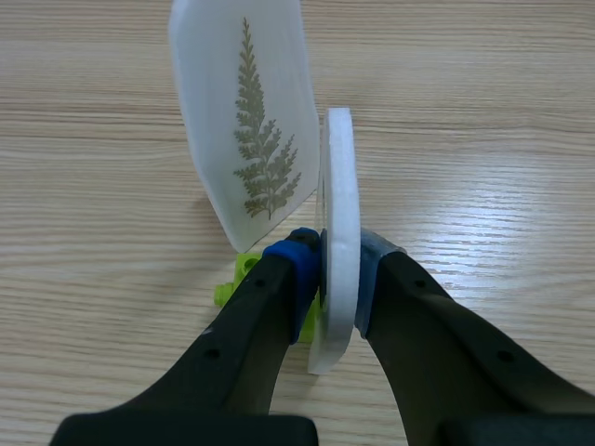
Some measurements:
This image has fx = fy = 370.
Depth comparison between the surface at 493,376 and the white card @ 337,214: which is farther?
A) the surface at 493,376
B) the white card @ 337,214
B)
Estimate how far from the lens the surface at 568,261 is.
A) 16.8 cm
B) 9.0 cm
A)
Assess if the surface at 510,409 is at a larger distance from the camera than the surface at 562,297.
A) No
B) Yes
A)
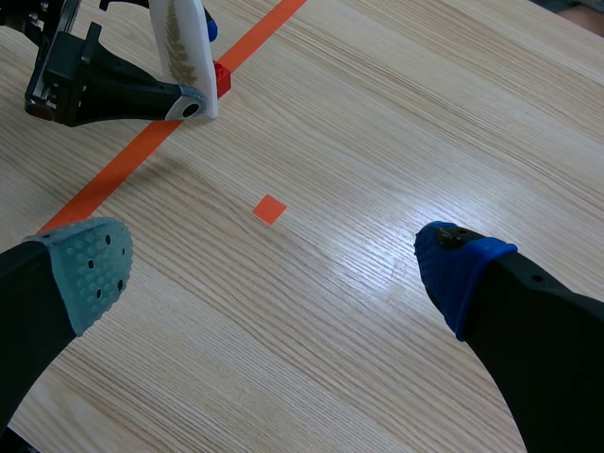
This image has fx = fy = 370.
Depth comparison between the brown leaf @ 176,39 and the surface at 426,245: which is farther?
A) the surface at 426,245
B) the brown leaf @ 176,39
B)
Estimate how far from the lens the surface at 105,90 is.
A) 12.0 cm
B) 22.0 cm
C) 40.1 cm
B)
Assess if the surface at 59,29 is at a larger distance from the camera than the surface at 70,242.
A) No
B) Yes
B)
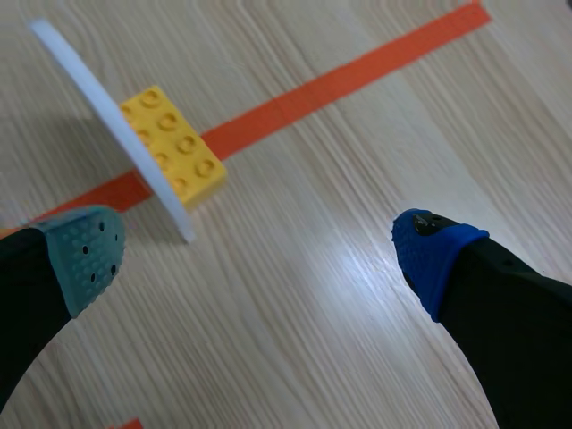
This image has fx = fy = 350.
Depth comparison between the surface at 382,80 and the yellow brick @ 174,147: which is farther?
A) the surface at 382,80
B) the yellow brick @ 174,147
A)
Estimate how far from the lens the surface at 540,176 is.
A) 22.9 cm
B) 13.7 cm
A)
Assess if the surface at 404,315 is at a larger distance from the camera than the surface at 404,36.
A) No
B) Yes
A)
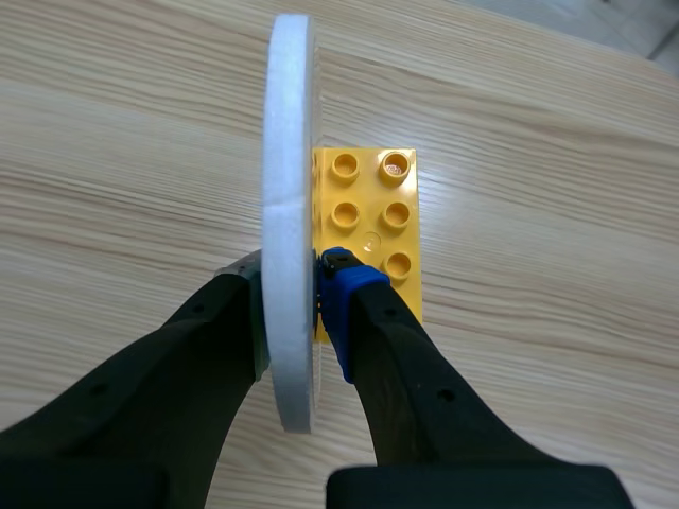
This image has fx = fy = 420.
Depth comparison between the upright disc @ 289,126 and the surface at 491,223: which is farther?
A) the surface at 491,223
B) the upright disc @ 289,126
A)
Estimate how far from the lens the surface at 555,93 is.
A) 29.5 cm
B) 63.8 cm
A)
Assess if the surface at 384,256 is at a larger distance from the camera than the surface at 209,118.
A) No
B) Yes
A)
